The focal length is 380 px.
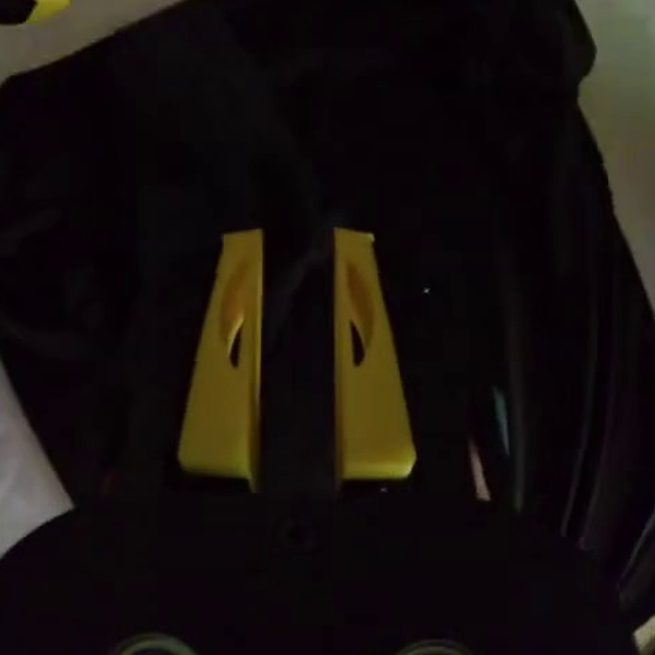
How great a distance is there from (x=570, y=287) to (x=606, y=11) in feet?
1.02

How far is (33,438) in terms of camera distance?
21.5cm

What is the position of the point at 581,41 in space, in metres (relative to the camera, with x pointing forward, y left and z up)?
(0.199, -0.199, 0.197)

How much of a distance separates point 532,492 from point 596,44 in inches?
14.86

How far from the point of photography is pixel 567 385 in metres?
0.23

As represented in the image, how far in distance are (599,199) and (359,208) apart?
7.10 inches

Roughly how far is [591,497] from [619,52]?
1.267 ft

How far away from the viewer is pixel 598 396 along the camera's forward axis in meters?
0.23

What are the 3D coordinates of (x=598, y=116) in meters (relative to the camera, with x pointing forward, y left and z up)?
(0.242, -0.230, 0.158)

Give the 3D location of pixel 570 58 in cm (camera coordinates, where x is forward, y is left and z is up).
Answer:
(19.7, -17.9, 17.6)

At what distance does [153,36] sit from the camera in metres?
0.17

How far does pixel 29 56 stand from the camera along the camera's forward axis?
197 millimetres

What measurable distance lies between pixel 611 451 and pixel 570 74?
269 millimetres

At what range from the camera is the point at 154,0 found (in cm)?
20.5

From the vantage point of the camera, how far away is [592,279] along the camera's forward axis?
227mm

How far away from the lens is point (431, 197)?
21.6cm

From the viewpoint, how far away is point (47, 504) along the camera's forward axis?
0.22 metres

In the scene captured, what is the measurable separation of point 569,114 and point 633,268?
123 mm
